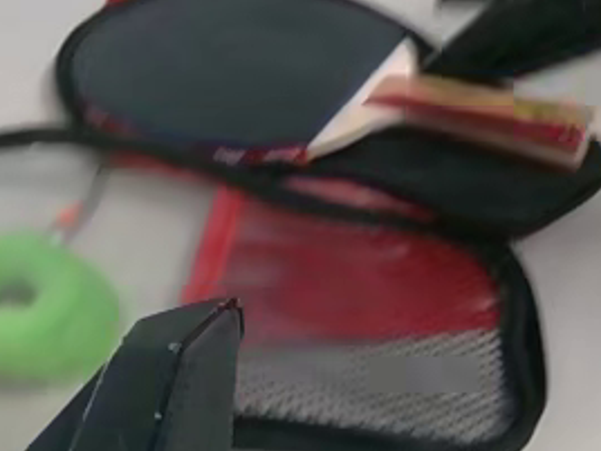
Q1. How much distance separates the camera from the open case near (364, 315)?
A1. Roughly 304 mm

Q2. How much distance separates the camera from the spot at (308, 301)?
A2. Roughly 311 mm

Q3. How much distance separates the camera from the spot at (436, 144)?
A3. Roughly 377 mm

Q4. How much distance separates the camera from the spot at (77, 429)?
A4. Roughly 70 mm

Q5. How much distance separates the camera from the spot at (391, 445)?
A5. Roughly 251 mm

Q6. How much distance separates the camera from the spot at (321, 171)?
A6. Roughly 356 mm

